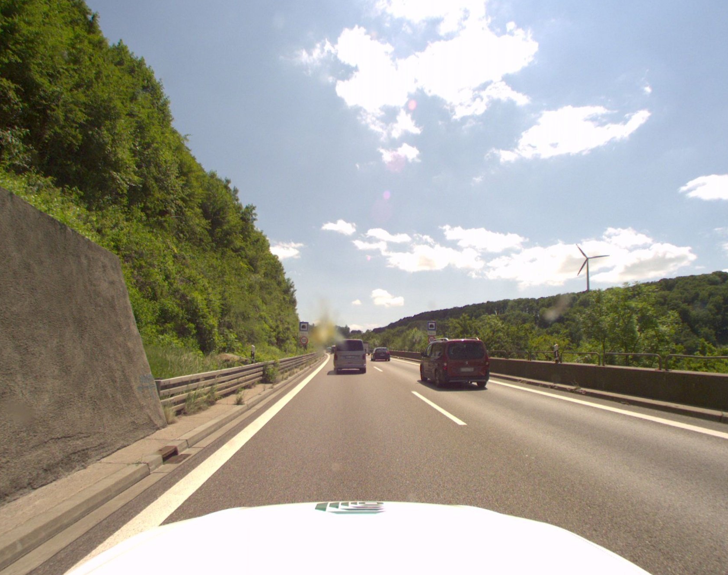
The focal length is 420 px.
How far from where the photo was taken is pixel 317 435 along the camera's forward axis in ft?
22.4

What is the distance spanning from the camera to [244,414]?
30.0 ft

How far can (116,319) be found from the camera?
21.5ft

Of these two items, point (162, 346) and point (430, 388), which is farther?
point (430, 388)

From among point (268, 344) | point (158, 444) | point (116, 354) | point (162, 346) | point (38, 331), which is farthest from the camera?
point (268, 344)

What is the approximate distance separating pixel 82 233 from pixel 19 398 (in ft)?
10.4

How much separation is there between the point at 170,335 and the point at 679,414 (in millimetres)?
15385

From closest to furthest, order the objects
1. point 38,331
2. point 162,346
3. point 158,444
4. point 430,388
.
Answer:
point 38,331, point 158,444, point 162,346, point 430,388

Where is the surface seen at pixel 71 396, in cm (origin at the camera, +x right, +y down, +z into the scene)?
(-361, 132, 486)

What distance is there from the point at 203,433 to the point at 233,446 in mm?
1020

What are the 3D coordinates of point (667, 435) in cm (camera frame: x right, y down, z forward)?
(496, 242, 688)

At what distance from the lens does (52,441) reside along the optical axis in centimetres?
427

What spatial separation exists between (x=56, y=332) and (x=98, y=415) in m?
1.17

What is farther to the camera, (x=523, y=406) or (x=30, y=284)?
(x=523, y=406)

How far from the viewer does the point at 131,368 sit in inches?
254

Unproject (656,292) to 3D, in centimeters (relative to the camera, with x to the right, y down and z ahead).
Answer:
(1348, 34, 2029)

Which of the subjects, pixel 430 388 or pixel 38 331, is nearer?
pixel 38 331

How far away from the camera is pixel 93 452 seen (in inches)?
190

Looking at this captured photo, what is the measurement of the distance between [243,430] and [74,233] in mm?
4082

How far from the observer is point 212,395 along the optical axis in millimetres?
9701

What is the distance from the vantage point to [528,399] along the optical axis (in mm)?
11571

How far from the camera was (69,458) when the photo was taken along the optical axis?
174 inches

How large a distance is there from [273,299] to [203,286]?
38796 mm
